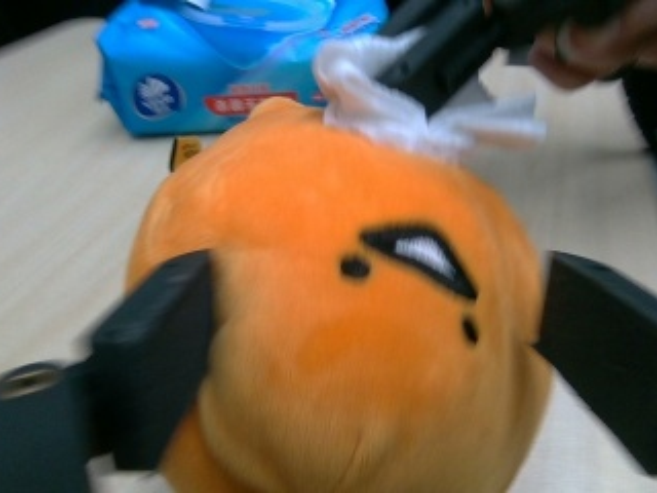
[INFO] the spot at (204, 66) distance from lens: 28.3 cm.
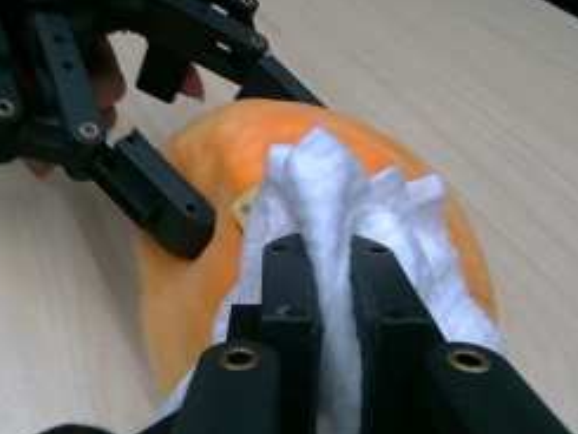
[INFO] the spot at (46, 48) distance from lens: 15.4 cm.
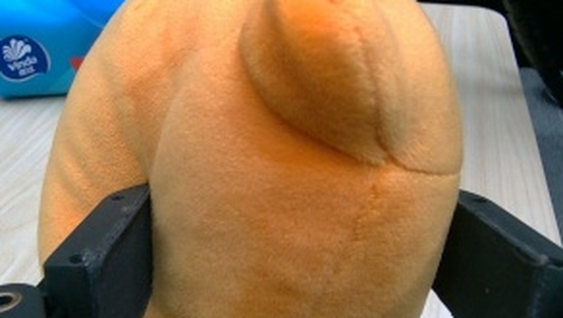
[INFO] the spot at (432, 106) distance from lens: 7.2 cm.
